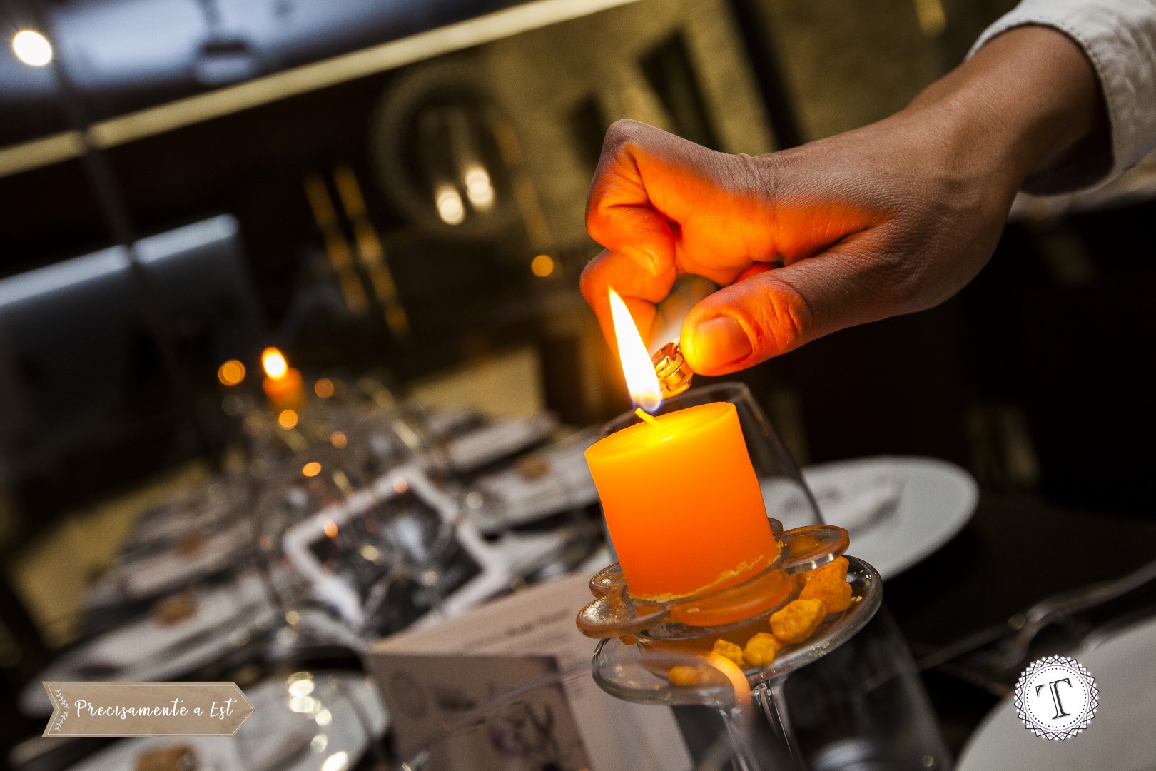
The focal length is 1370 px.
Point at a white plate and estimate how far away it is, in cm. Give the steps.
Pixel: (911, 515)
Edges: (807, 482), (973, 510)
Apparent size = √((973 - 807)² + (510 - 482)²) = 168 px
True size ≈ 12.0 cm
Depth = focal length · true size / apparent size = 1370 · 12.0 / 168 = 97.9 cm
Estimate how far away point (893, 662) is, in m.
0.61
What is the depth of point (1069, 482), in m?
1.47
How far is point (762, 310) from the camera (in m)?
0.49
